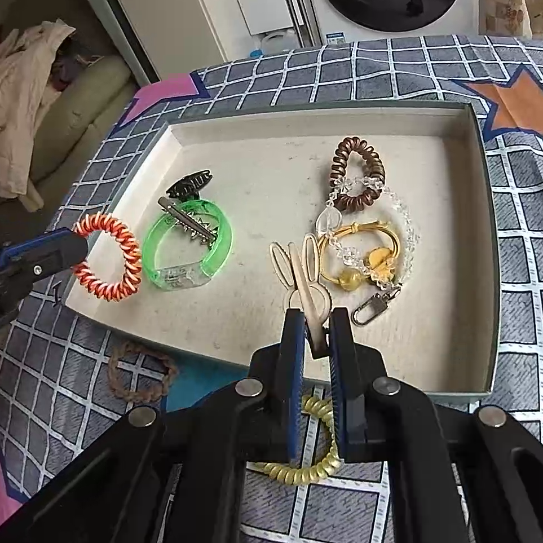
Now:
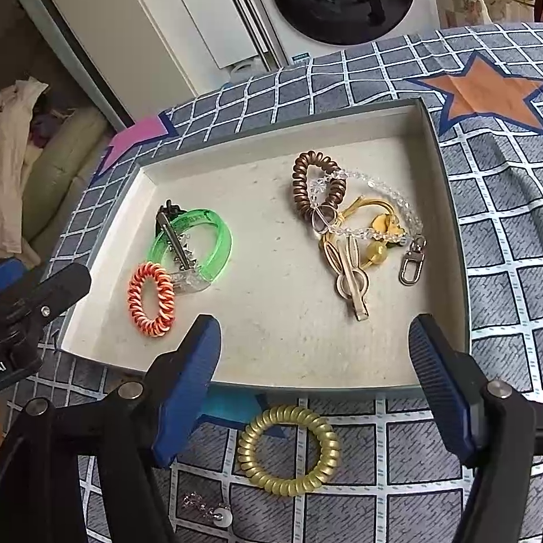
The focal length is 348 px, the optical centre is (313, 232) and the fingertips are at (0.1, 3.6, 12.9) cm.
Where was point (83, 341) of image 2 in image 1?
[87, 299]
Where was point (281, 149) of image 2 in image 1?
[320, 129]
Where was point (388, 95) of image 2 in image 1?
[434, 93]
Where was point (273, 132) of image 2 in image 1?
[314, 110]
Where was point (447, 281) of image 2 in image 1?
[476, 290]
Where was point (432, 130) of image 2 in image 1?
[479, 137]
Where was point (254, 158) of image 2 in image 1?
[290, 134]
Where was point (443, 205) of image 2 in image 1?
[481, 213]
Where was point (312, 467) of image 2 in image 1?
[321, 459]
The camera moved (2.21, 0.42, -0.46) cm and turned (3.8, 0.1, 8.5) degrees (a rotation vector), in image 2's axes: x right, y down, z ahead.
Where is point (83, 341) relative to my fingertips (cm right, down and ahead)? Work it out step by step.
Match in image 1: (87, 299)
Lens distortion: too large to triangulate
Depth ≈ 23.6 cm
Right of the camera ≈ -19.5 cm
Down from the camera ≈ 9.2 cm
From the fingertips = (right, down, depth) - fingertips = (-19.5, 9.2, 23.6) - (0.1, 3.6, 12.9) = (-19.6, 5.6, 10.7) cm
Is that point where the fingertips would close? no
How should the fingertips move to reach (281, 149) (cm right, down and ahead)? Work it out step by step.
Match in image 1: (320, 129)
Lens distortion: small
With the camera's turn undone = (320, 129) rotated by (-3.8, -0.1, -8.5) degrees = (306, 154)
Disparity in x = 306 - 281 = 25 px
Pixels from centre = 306 - 313 = -7 px
Depth = (focal length × move right - pixels from centre × move ahead) / disparity = (348 × 2.21 - (-7) × (-0.46)) / 25 = (769.08 - 3.22) / 25 = 765.86 / 25 = 30.6 cm
Right of the camera ≈ -2.9 cm
Down from the camera ≈ -7.5 cm
From the fingertips = (right, down, depth) - fingertips = (-2.9, -7.5, 30.6) - (0.1, 3.6, 12.9) = (-3.0, -11.1, 17.7) cm
Is that point where the fingertips would close? no
